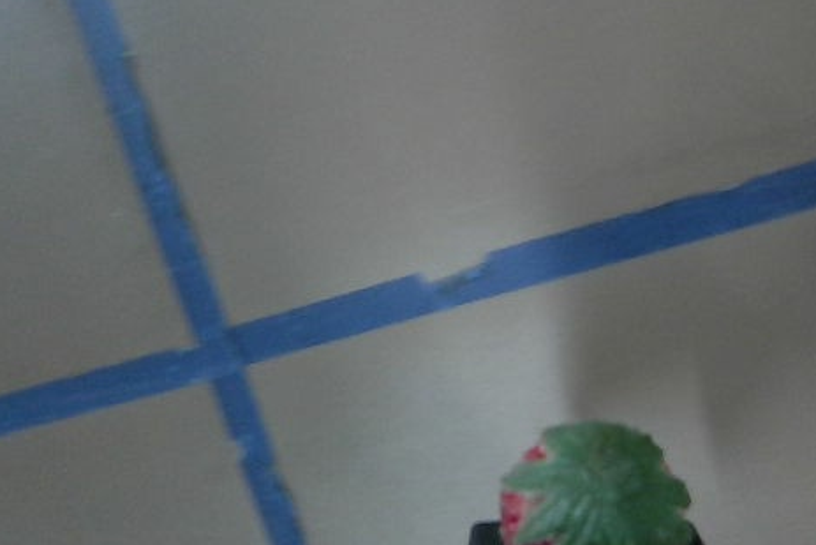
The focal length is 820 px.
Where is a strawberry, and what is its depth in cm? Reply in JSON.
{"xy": [598, 531], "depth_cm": 12.4}
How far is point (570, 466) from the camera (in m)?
0.132
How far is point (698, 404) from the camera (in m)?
0.184
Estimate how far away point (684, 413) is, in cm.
18.5
